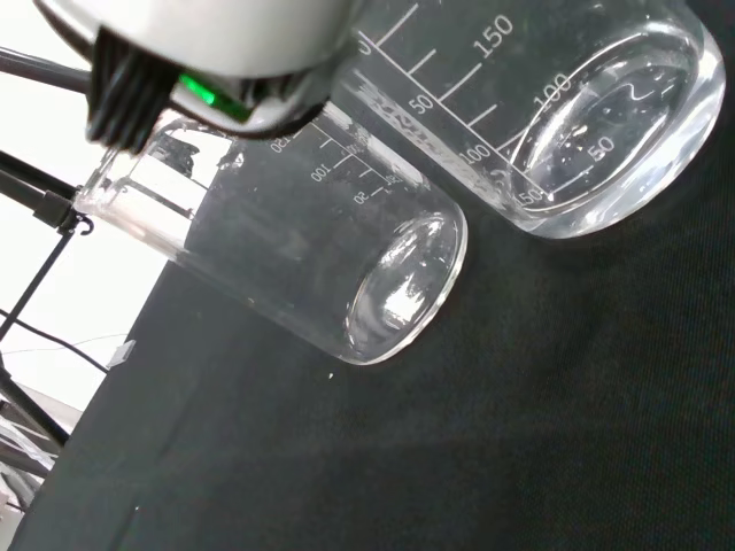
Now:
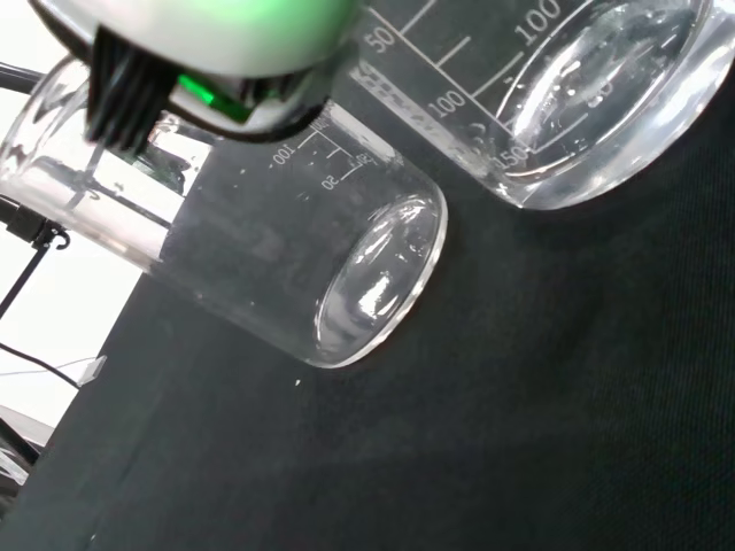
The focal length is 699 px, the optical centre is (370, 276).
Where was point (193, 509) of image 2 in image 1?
[235, 484]
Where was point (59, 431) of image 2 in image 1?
[89, 412]
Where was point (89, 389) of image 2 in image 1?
[118, 372]
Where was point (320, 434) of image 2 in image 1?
[354, 422]
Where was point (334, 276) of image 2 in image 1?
[363, 281]
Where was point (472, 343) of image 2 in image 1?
[489, 350]
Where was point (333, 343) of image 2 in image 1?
[364, 342]
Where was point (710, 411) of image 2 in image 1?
[681, 417]
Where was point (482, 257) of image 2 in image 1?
[499, 275]
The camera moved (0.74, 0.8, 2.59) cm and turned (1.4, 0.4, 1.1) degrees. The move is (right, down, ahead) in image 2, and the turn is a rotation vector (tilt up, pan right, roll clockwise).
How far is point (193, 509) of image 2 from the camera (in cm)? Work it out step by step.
Match in image 1: (235, 484)
Lens distortion: small
Corrected for the turn = (235, 484) rotated by (-1.4, -0.4, -1.1) degrees = (233, 506)
Parallax in x = 233 − 193 = 40 px
Pixels from centre = 233 − 370 = -137 px
Depth = (focal length × move right − pixels from centre × move ahead) ÷ parallax = (699 × 0.74 − (-137) × 2.59) ÷ 40 = (517.26 − (-354.83)) ÷ 40 = 872.09 ÷ 40 = 21.8 cm
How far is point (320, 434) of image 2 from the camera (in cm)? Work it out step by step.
Match in image 1: (354, 422)
Lens distortion: small
Corrected for the turn = (354, 422) rotated by (-1.4, -0.4, -1.1) degrees = (352, 440)
Parallax in x = 352 − 320 = 32 px
Pixels from centre = 352 − 370 = -18 px
Depth = (focal length × move right − pixels from centre × move ahead) ÷ parallax = (699 × 0.74 − (-18) × 2.59) ÷ 32 = (517.26 − (-46.62)) ÷ 32 = 563.88 ÷ 32 = 17.6 cm
